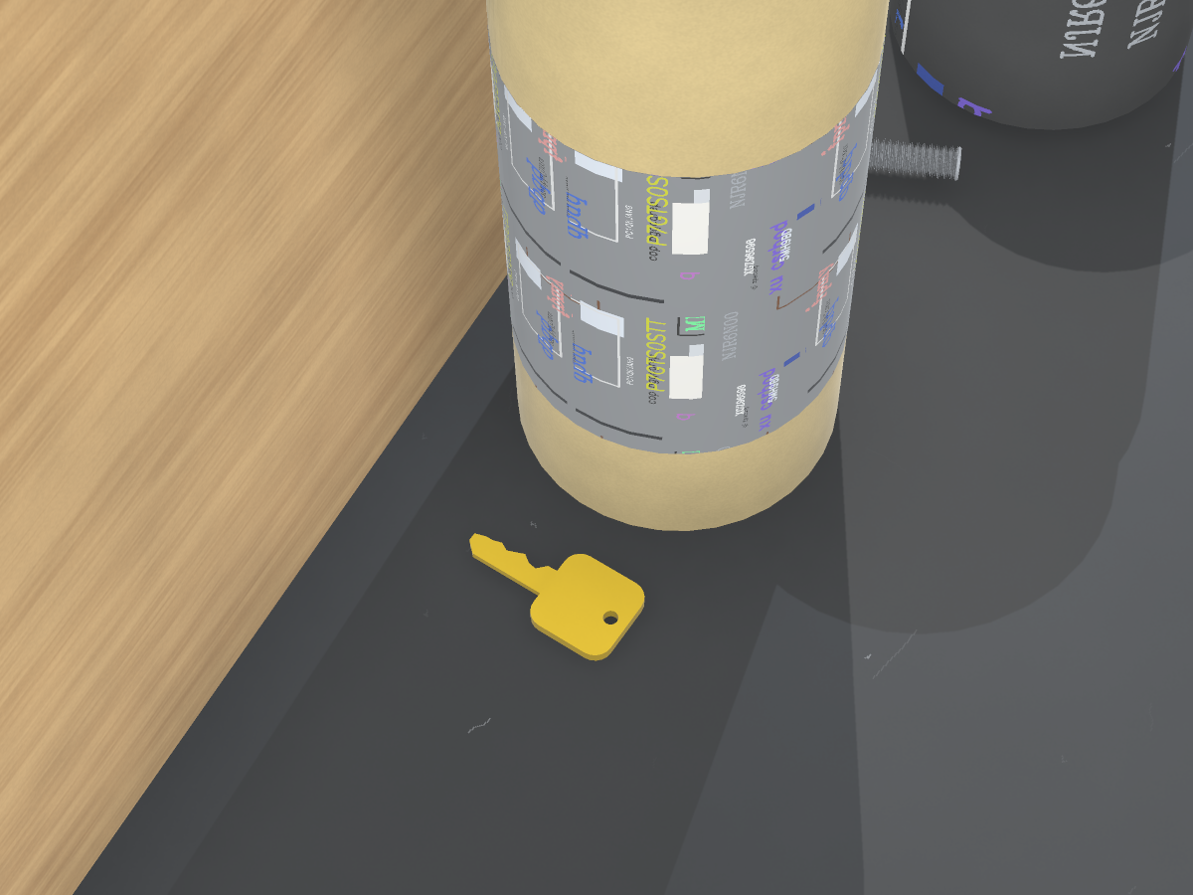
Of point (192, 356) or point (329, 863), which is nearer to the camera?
point (192, 356)

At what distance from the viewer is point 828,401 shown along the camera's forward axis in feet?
2.15

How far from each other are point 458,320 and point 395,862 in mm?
155

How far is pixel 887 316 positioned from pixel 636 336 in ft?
0.44

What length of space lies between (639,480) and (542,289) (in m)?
0.07

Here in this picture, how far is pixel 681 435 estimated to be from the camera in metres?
0.63

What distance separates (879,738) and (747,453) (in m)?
0.08

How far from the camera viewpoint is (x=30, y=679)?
0.55 metres

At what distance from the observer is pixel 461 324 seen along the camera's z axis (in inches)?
27.39

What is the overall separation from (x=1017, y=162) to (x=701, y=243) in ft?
0.67

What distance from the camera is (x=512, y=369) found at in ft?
2.28

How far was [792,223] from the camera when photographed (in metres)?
0.56

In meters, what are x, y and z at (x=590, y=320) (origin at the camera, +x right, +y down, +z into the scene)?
(-0.002, -0.030, 0.593)

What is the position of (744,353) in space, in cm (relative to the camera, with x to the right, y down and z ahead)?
(3.5, -2.2, 59.8)

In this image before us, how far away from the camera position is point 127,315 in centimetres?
51.3

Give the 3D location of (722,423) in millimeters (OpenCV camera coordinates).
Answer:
(31, -6, 623)

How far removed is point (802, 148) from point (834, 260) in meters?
0.06

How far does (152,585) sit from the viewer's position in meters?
0.58

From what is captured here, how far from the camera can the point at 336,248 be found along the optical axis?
1.951 feet

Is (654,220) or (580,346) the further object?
(580,346)

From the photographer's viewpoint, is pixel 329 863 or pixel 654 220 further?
pixel 329 863
